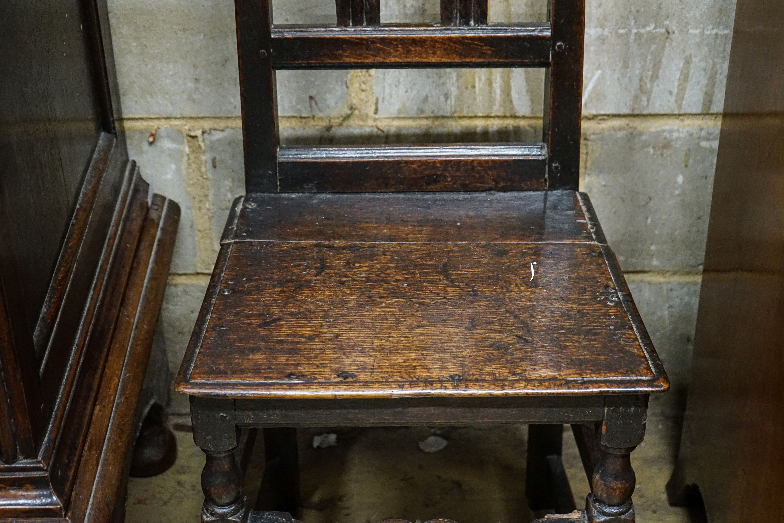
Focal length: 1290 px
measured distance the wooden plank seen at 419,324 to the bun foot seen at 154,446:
23.1 in
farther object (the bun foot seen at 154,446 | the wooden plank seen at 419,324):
the bun foot
